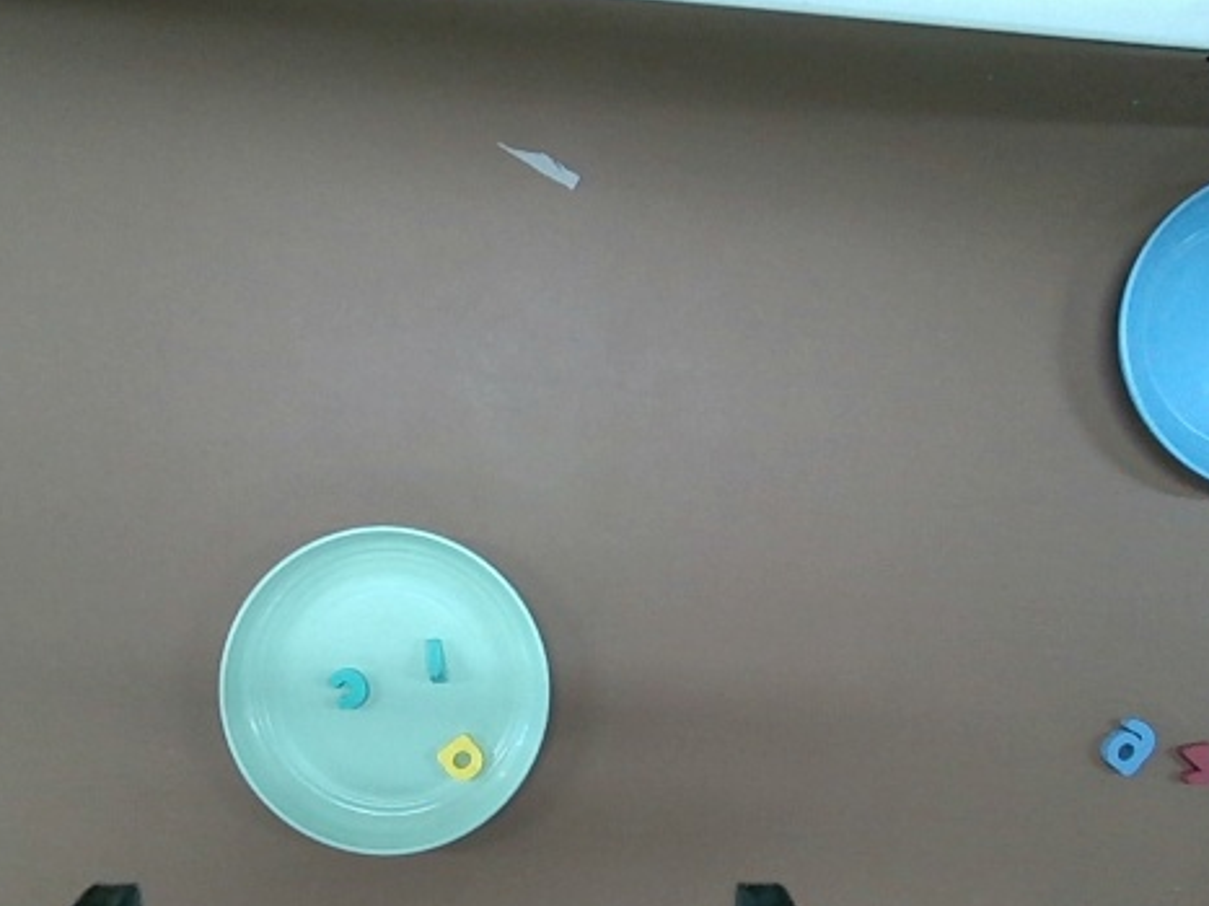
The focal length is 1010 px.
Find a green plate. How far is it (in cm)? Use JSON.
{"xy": [350, 759], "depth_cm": 61.7}
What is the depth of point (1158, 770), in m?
0.620
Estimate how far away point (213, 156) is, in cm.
61.3
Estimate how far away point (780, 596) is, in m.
0.619
